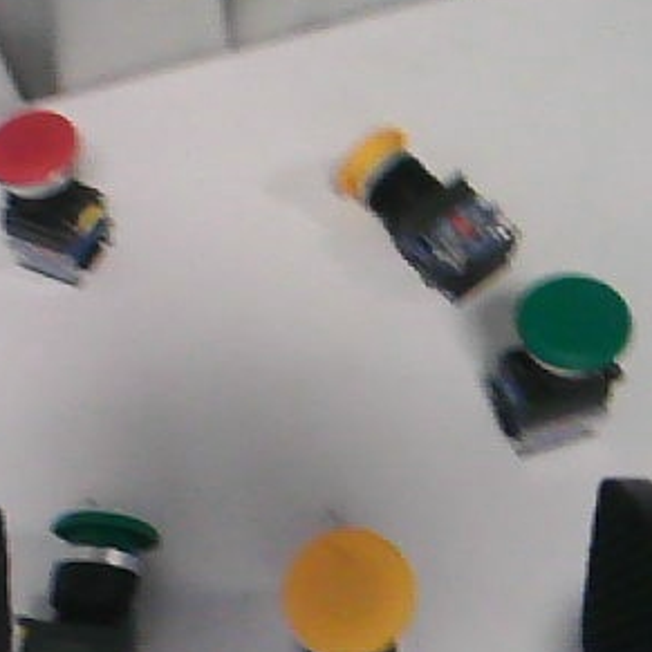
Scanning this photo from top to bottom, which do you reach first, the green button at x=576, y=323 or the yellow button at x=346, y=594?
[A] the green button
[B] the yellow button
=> A
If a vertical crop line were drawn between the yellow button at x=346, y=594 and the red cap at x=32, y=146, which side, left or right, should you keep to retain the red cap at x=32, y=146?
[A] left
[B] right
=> A
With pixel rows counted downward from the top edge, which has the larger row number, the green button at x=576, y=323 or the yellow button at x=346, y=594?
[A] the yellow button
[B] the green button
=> A
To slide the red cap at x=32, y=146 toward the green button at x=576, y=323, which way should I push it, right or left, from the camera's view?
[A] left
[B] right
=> B
